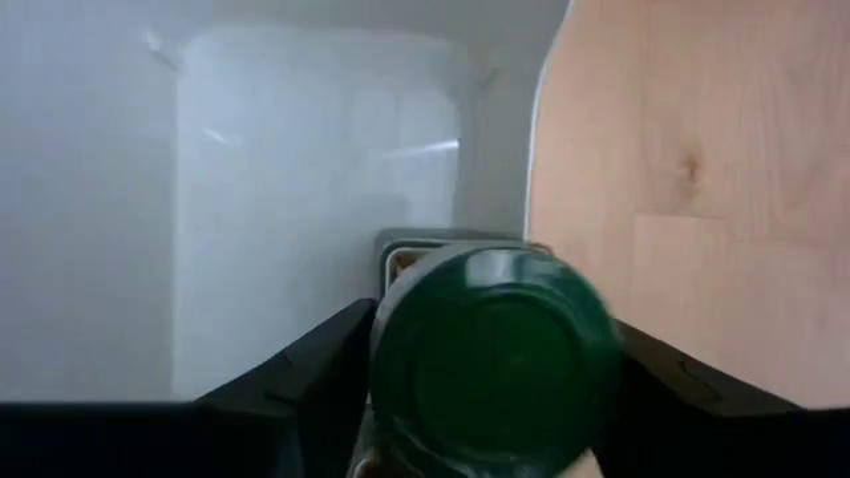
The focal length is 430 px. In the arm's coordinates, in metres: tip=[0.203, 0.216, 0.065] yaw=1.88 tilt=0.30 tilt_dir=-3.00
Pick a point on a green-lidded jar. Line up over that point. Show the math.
Green-lidded jar: at (494, 359)
Where the gripper would land: (468, 314)
Offset right in the image ~ 0.000 m
Offset up in the image ~ 0.000 m
Image right, in the arm's axes = (cos(yaw), sin(yaw)) = (cos(1.88), sin(1.88)) = (-0.304, 0.953)
Image up, in the arm's axes = (-sin(yaw), cos(yaw)) = (-0.953, -0.304)
Move = offset right * image right + offset up * image up = 0.000 * (-0.304, 0.953) + 0.000 * (-0.953, -0.304) = (0.000, 0.000) m
Target = tip + move = (0.203, 0.216) + (0.000, 0.000) = (0.203, 0.216) m
Length of the move = sqrt(0.000**2 + 0.000**2) = 0.000 m
Lined up to begin with (within 0.02 m)? 0.000 < 0.02, so yes
